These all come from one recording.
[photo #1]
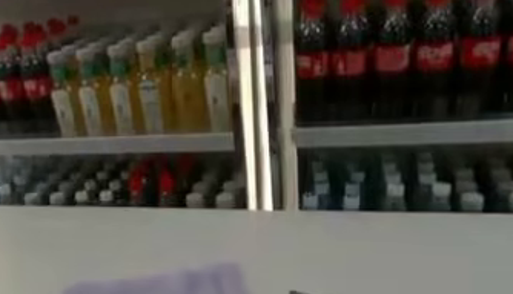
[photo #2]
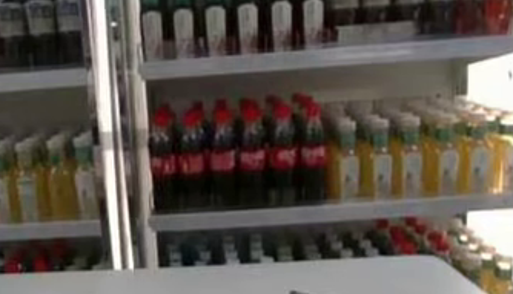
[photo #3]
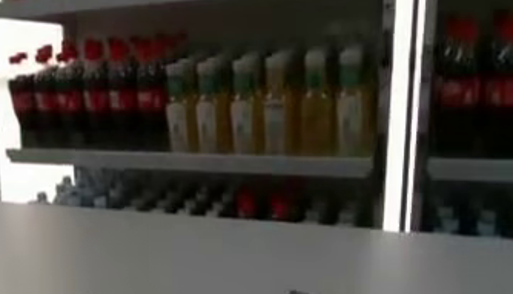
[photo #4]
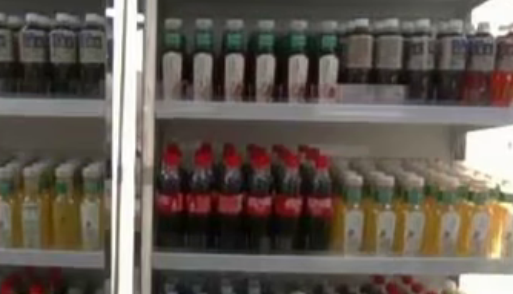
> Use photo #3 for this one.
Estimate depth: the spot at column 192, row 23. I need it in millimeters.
1404
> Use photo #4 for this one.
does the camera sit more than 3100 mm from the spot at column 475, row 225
Nope.
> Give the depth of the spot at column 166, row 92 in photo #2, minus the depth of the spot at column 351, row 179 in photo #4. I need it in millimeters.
246
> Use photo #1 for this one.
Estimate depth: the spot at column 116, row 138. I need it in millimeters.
1099
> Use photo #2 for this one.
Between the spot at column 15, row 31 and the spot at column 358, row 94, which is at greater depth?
spot at column 358, row 94
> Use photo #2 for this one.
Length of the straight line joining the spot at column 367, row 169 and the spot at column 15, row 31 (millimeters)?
891
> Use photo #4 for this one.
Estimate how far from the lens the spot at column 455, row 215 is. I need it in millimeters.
1251
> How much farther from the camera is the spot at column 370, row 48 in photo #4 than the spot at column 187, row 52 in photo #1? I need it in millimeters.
205
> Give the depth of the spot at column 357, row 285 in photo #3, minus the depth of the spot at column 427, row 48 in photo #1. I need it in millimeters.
-555
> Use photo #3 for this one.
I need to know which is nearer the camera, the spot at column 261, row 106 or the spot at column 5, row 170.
spot at column 261, row 106
